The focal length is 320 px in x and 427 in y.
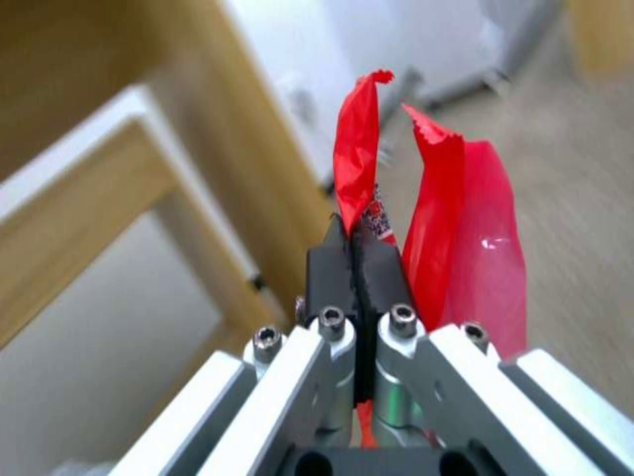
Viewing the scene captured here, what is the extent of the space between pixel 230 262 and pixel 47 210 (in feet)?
0.79

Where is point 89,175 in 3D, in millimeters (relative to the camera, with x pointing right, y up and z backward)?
(-309, 55, -431)

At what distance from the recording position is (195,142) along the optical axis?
595 mm

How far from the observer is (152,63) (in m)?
0.54

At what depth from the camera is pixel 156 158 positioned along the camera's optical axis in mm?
478

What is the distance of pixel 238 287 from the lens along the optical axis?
565mm

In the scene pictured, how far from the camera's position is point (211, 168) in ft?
2.00

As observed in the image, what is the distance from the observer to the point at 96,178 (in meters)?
0.43

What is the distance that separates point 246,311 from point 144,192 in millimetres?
244

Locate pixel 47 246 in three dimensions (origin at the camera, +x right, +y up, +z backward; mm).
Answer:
(-343, -17, -403)

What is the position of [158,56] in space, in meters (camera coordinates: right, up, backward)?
(-0.254, 0.209, -0.513)

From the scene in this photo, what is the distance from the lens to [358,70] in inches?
53.59

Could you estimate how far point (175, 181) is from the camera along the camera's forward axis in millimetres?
492

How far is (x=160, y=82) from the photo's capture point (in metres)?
0.56

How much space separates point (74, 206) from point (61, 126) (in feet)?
0.84
